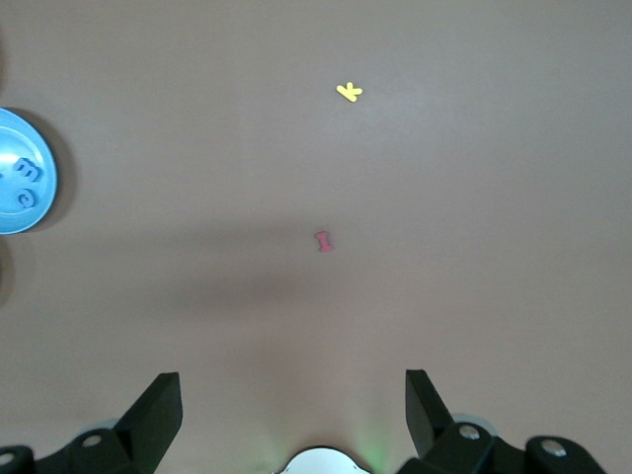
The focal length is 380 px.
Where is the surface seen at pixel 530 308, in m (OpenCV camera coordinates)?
(0.360, 0.119, 0.642)

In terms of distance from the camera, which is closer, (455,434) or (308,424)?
(455,434)

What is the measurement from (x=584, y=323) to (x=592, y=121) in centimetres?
33.2

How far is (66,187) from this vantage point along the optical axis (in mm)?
615

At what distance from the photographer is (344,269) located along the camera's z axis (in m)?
0.634

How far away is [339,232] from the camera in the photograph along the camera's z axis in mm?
621

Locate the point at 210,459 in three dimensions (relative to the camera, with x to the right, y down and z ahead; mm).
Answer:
(-203, 418, 716)

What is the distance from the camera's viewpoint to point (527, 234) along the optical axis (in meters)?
0.617

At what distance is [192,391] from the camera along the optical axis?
27.02 inches

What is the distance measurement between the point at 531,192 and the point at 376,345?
356 millimetres

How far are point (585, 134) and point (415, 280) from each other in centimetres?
34.4

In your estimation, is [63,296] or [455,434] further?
[63,296]

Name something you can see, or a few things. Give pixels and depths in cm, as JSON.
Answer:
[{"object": "red letter", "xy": [323, 242], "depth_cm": 62.4}]

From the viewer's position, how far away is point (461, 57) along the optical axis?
1.852 ft

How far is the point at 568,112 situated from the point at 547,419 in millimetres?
531

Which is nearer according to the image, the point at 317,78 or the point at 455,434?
the point at 455,434

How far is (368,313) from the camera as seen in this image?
0.649m

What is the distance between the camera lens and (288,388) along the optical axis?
2.236 ft
